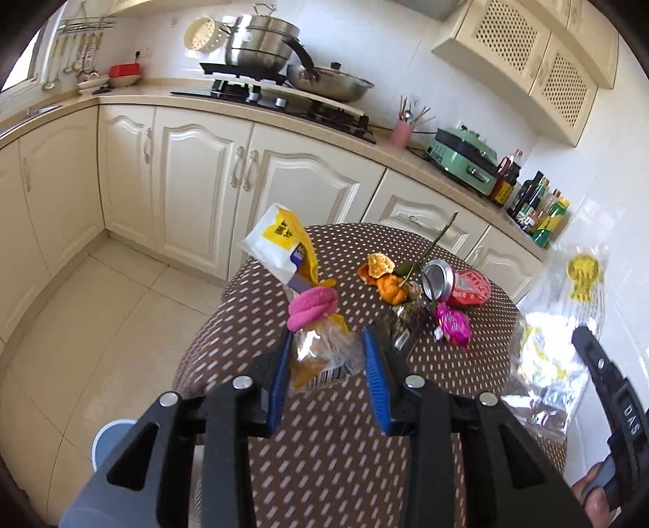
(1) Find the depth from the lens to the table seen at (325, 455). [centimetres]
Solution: 14.3 centimetres from the camera.
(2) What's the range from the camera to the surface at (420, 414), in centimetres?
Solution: I'd say 6.2 centimetres.
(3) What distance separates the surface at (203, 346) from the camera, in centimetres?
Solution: Its depth is about 18.8 centimetres.
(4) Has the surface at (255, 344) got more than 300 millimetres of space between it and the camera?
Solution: no
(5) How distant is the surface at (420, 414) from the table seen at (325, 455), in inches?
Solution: Straight line: 4.8 inches.
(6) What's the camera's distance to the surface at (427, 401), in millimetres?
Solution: Estimated at 67 millimetres.
